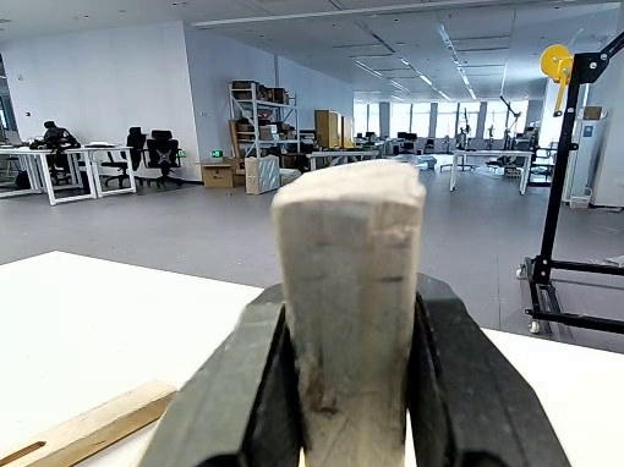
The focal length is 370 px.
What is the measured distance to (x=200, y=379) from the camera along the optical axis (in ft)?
0.20

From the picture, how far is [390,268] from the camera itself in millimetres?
60

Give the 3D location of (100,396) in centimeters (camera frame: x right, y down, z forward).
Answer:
(-20.1, 15.7, 36.2)

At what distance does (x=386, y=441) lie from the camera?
7.3 cm

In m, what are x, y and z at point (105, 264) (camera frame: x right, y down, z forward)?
(-0.385, 0.061, 0.730)

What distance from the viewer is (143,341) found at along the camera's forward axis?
460 millimetres

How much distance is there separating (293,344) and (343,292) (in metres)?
0.01

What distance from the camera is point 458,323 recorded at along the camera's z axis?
2.56 inches

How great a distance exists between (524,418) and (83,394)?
0.42 m

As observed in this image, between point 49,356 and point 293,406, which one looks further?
point 49,356

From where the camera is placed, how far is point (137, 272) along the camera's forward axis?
68.6cm

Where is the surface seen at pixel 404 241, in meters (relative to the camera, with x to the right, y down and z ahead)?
(0.015, 0.001, 0.059)

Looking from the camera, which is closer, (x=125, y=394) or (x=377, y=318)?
(x=377, y=318)

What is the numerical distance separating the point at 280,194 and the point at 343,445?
0.05 metres

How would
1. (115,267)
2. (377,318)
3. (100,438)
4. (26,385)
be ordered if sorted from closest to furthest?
1. (377,318)
2. (100,438)
3. (26,385)
4. (115,267)

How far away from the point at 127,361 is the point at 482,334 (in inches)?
17.55

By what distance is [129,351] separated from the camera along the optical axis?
17.34 inches

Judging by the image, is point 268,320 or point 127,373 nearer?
point 268,320

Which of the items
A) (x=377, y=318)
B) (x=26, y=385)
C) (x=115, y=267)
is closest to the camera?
(x=377, y=318)

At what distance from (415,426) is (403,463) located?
0.056 feet

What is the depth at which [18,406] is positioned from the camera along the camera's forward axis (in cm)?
35.5

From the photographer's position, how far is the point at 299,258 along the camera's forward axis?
0.06 m

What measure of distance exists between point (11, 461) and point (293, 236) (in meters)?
0.34
